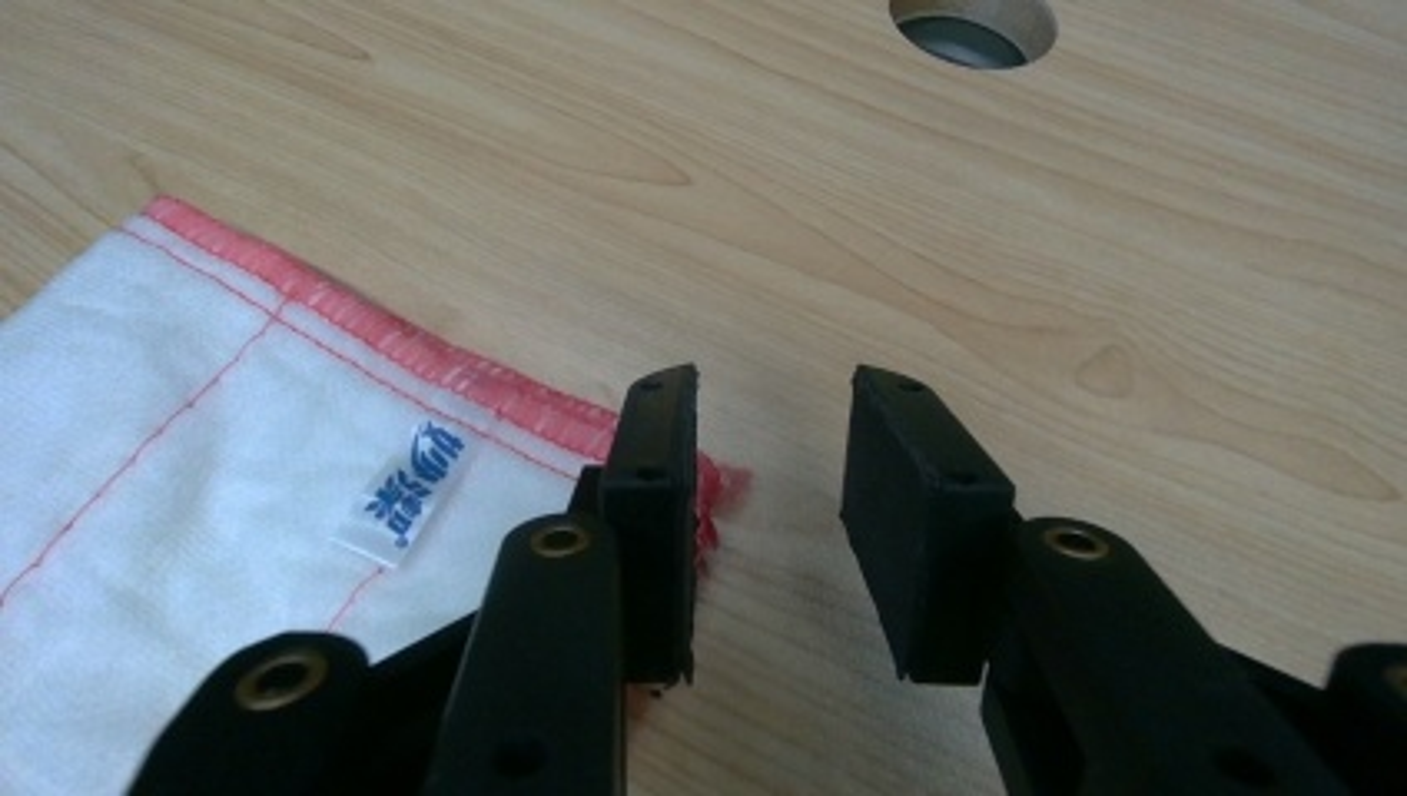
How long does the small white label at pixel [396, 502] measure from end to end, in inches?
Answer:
Approximately 1.0 inches.
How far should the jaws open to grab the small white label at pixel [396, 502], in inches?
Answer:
About 0.5 inches.
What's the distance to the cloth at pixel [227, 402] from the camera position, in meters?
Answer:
Looks like 0.143 meters.
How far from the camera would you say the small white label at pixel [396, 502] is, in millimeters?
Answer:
It's about 134 millimeters away.
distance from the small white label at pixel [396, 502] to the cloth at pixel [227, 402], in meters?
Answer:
0.043 meters or so.
